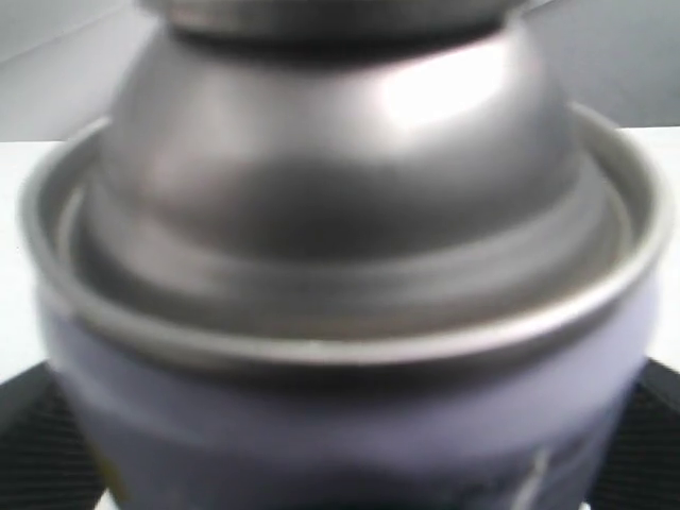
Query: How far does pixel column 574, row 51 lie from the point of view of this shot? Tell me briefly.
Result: Estimated at 60.5 centimetres.
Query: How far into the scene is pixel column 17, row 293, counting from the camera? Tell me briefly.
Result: Estimated at 23.8 centimetres.
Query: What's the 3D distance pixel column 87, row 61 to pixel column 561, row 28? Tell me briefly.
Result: Just about 52.0 centimetres.
